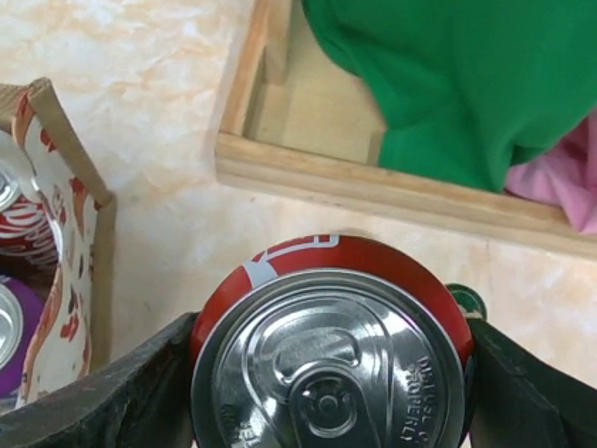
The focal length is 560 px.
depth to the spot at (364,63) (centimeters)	46.4
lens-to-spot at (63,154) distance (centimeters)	33.4
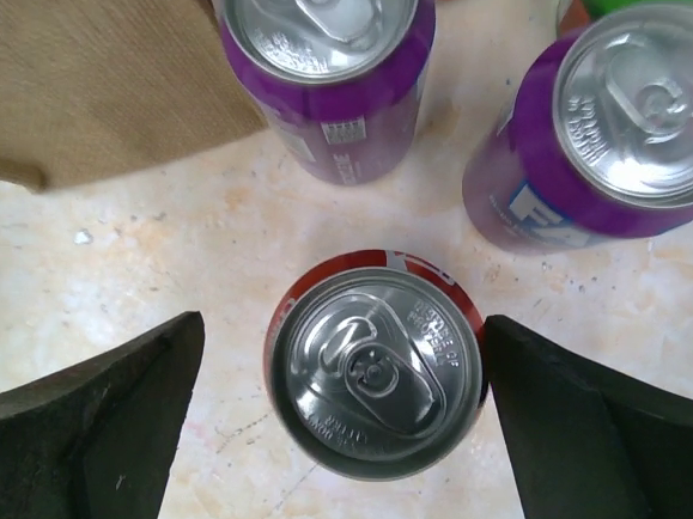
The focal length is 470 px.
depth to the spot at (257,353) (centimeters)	23.6
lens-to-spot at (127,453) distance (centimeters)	10.1
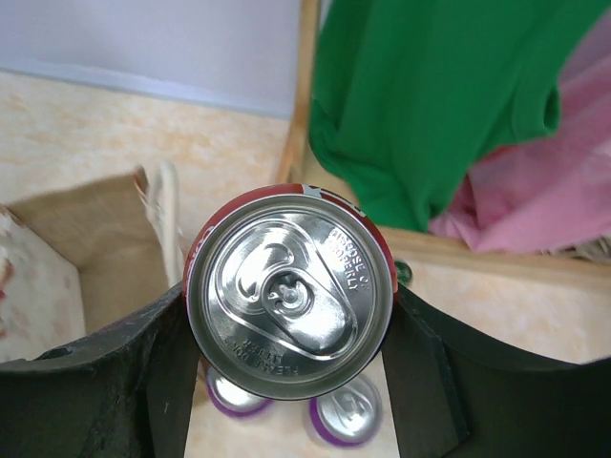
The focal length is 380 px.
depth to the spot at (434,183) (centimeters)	39.7
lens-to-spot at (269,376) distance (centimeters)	10.0
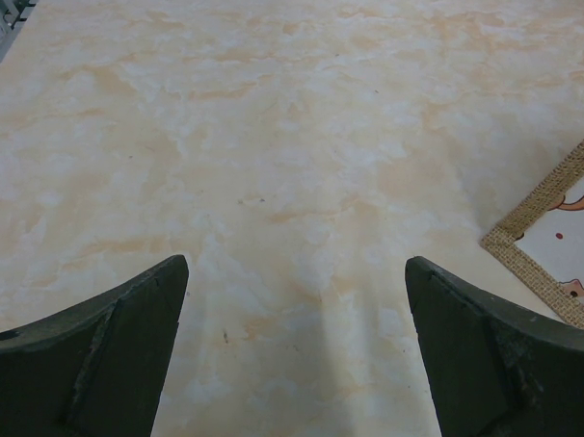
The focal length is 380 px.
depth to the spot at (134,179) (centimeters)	26.1
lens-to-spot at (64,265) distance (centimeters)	22.6
